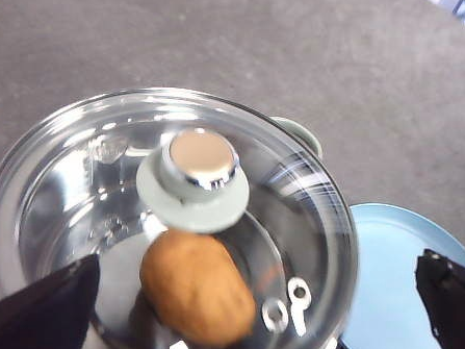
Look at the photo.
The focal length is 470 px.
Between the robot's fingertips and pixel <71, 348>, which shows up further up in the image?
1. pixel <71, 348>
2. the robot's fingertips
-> 2
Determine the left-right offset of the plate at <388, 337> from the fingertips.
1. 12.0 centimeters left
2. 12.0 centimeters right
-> 2
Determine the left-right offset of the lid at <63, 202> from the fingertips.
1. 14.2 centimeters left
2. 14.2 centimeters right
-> 1
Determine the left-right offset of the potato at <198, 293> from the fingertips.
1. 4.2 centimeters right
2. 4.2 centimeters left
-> 2
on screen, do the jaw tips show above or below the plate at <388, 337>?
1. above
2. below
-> 1
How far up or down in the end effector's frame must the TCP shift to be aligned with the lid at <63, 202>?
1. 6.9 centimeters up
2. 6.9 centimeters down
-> 2
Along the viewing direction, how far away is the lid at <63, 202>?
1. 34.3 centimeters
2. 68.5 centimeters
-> 1
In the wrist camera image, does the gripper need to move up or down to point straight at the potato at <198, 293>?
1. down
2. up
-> 1
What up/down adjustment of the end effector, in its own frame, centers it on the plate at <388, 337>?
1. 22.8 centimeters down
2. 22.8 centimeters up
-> 1
